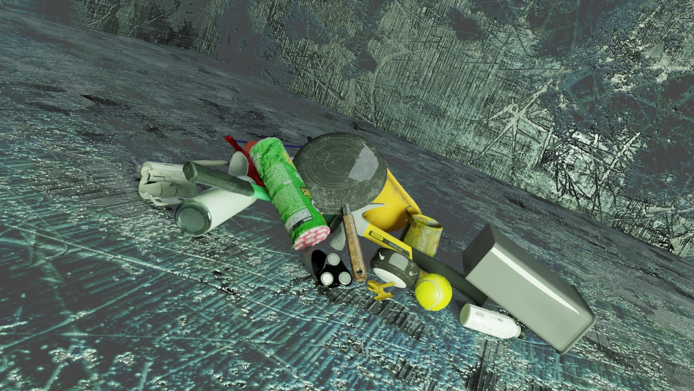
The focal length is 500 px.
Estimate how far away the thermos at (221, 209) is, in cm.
92.5
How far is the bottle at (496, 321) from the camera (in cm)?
88.4
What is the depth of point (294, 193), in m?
0.900
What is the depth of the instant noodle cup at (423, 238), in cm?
104.0
